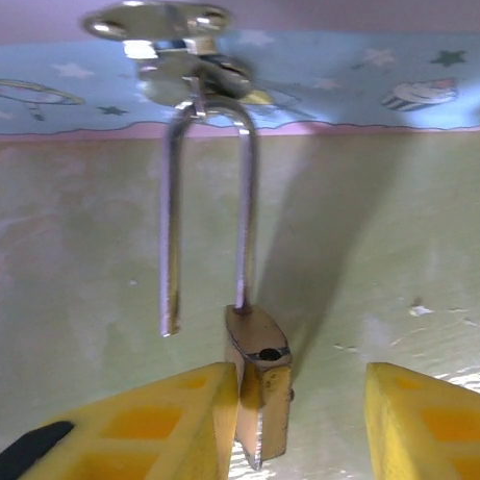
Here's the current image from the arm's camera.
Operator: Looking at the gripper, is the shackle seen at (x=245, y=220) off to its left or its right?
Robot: Left, no doubt.
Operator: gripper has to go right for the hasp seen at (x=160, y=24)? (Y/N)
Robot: N
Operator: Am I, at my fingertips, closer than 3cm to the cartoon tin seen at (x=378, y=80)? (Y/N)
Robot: N
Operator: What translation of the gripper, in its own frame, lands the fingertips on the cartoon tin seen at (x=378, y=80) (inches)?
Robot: Shift 0.6in to the right, 2.3in up and 1.0in forward.
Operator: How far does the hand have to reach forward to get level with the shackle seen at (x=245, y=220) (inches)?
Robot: Still 1.4in.
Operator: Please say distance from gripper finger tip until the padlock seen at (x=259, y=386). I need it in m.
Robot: Close to 0.011m.
